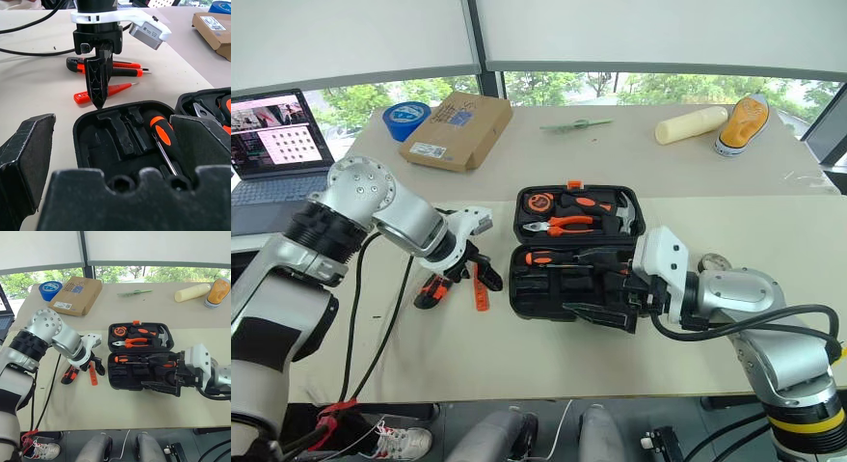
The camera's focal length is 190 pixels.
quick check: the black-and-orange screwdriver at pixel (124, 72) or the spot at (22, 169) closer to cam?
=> the spot at (22, 169)
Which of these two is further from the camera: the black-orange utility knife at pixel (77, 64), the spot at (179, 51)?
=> the spot at (179, 51)
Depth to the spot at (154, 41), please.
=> 22.8 cm
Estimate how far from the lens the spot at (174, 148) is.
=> 22.6 cm
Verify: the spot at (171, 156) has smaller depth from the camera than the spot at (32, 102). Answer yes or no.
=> yes
